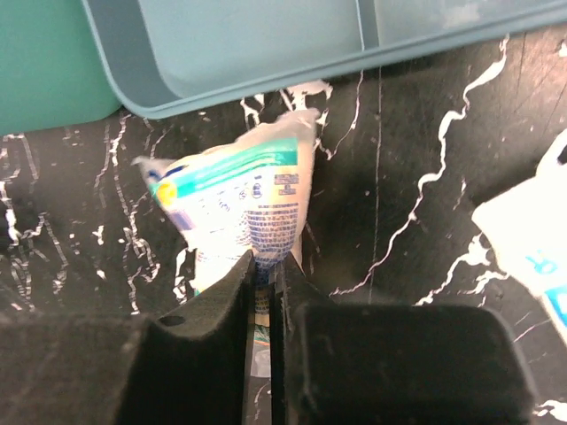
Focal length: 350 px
**Is point column 296, row 149 further away from the camera than point column 356, row 235? True or false?**
false

**In this picture, how far from the camera is point column 502, row 333, in cm? Tell me briefly.**
3.2 centimeters, roughly.

**Figure out whether point column 198, row 45 or point column 503, row 45 is nearer the camera. Tell me briefly.**
The nearer one is point column 503, row 45.

**Which object lies further away from the lens, point column 224, row 223 or point column 57, row 284? Tell me briefly.**
My answer is point column 57, row 284.

**How far is point column 503, row 45 located from point column 502, row 333, in cm? Tell me briefly.**
~11.6 centimeters

